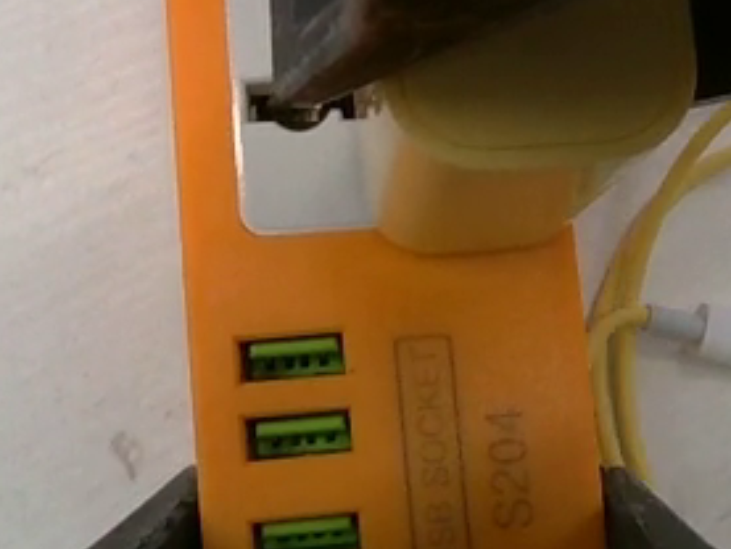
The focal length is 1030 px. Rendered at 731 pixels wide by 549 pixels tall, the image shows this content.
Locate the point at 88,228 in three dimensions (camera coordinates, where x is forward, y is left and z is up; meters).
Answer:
(0.169, 0.043, 0.007)

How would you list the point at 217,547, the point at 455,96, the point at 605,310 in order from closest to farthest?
the point at 455,96, the point at 217,547, the point at 605,310

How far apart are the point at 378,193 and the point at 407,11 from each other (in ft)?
0.187

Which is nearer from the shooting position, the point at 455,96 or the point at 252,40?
the point at 455,96

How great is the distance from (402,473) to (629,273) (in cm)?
6.4

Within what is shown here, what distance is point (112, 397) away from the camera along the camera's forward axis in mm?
160

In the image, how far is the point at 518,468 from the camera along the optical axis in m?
0.121

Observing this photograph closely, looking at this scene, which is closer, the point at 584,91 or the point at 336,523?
the point at 584,91

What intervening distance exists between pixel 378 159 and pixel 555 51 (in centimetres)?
3.0

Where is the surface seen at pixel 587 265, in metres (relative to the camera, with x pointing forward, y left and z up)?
(0.167, -0.037, 0.002)

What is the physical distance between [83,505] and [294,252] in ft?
0.188

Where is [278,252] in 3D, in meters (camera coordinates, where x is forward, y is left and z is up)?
(0.126, 0.010, 0.003)

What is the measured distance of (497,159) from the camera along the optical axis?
0.278ft

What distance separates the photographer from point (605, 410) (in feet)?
0.519

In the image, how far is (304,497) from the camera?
12.0cm

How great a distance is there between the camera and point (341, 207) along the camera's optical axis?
0.414ft

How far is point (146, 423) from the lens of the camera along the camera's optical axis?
15.9 centimetres

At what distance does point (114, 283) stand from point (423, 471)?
2.66 inches

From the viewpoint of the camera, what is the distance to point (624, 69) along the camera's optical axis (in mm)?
84

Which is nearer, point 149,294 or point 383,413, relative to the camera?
point 383,413

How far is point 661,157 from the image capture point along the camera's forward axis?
17.4 centimetres

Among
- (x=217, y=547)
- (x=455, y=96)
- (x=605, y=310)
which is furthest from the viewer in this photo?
(x=605, y=310)

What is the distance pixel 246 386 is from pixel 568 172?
48 millimetres
